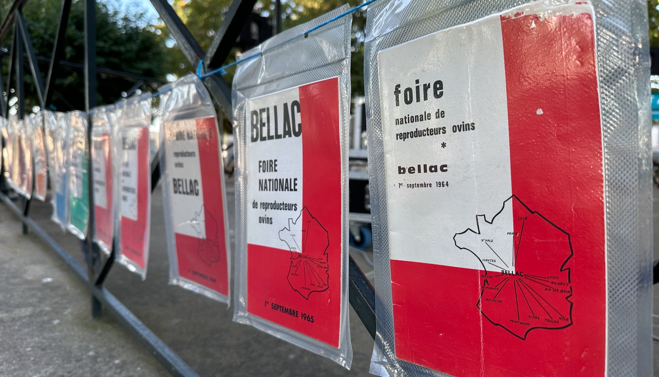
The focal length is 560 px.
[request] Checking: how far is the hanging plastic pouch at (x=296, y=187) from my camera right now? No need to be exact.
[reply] approximately 48 centimetres
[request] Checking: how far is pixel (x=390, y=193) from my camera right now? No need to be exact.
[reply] approximately 40 centimetres
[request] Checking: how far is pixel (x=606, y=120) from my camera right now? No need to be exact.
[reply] approximately 31 centimetres
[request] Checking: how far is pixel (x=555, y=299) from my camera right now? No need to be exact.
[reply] approximately 33 centimetres
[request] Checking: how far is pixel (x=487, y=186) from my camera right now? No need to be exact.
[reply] approximately 35 centimetres
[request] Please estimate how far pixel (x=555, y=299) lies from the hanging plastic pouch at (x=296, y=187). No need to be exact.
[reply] approximately 23 centimetres
